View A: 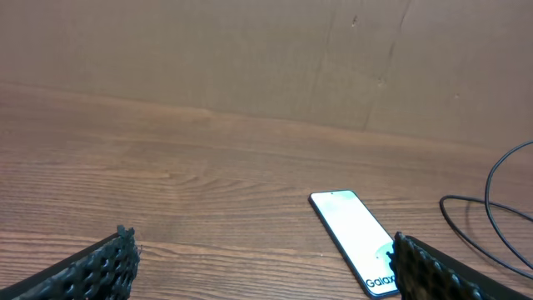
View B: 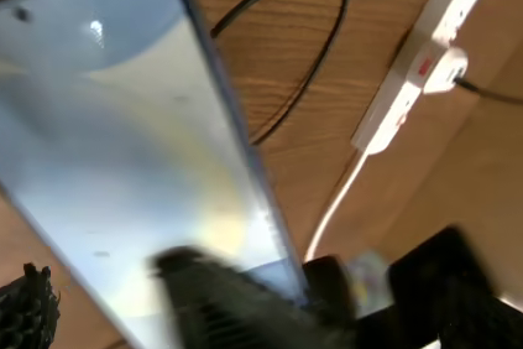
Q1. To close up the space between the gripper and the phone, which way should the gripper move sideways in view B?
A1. left

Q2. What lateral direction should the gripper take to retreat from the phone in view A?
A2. left

